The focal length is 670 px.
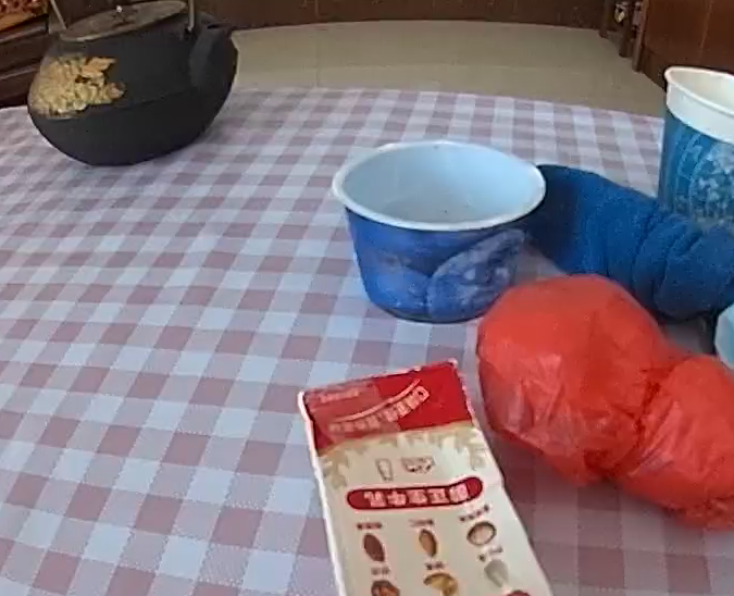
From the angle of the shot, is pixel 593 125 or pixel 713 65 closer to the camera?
pixel 593 125

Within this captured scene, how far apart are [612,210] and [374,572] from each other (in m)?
0.19

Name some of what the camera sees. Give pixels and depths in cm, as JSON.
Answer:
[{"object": "blue cup", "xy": [723, 152], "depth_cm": 28.0}, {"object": "black kettle", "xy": [131, 82], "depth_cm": 37.5}, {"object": "red plastic bag", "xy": [620, 408], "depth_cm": 17.6}, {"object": "blue towel", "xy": [642, 245], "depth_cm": 25.4}, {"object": "blue bowl", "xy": [435, 228], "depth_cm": 24.3}]

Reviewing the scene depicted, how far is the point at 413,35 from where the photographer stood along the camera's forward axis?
2294mm

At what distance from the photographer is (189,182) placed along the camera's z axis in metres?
0.40

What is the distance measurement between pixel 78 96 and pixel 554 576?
1.215 ft

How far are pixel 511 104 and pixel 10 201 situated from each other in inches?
14.22

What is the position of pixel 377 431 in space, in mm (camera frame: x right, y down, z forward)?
(3, 38, 189)

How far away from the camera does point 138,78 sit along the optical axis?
376 mm

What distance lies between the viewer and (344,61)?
2.07m

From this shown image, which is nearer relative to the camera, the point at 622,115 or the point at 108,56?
the point at 108,56

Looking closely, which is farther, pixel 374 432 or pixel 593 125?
pixel 593 125

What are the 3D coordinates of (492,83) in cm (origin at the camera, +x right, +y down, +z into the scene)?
(35.1, -65.3, 189.7)

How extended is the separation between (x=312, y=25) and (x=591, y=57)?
104.3 centimetres

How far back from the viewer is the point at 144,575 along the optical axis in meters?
0.18

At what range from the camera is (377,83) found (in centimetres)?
188.6

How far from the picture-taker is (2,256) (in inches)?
13.75

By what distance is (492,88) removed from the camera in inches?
72.89
